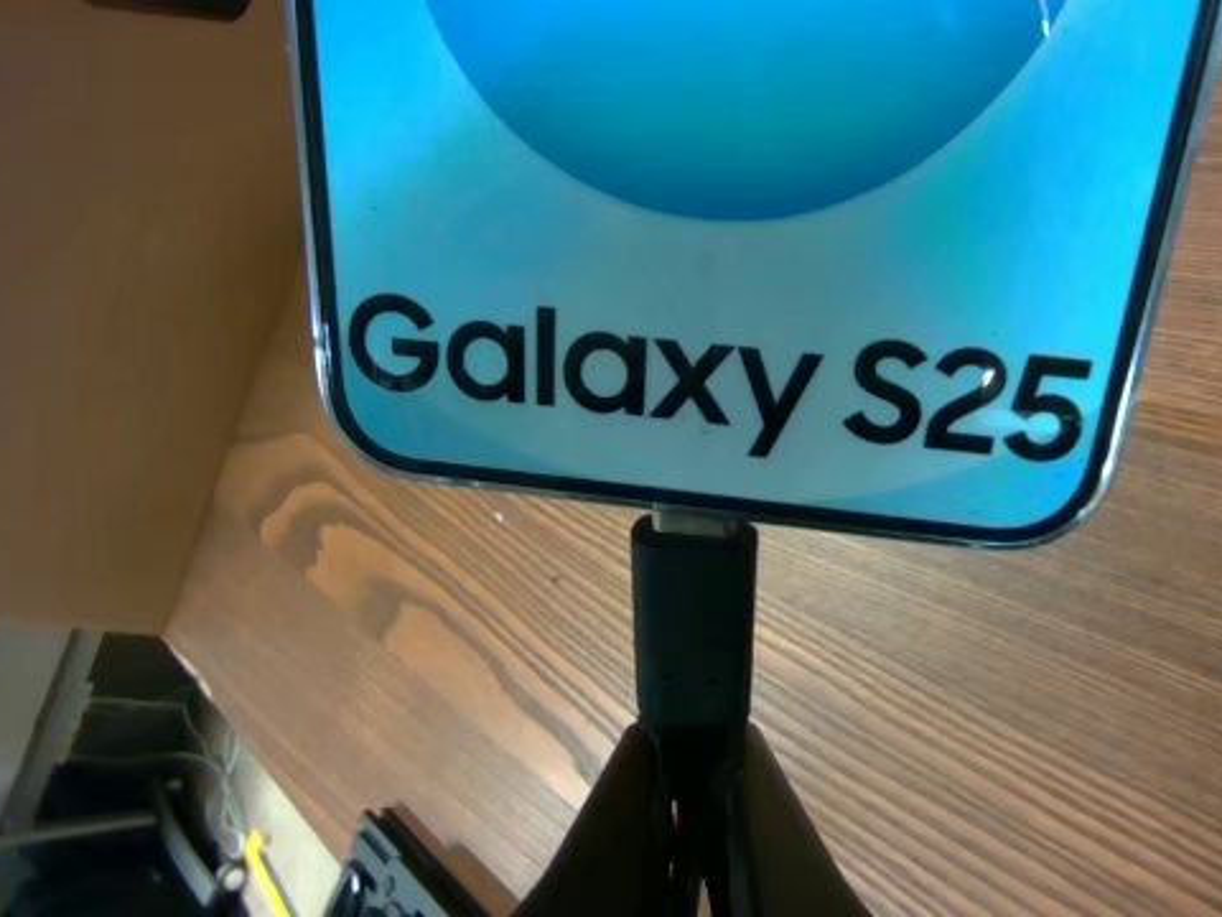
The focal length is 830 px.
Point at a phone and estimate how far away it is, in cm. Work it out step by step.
Location: (739, 243)
Edge pixels: (311, 272), (1162, 272)
Size in pixels = 1162 − 311 = 851 px
Physical size ≈ 7.0 cm
Depth = focal length × physical size / size in pixels = 830 × 7.0 / 851 = 6.8 cm
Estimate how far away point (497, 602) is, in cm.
51.1
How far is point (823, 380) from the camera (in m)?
0.068
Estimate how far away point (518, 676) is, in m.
0.487
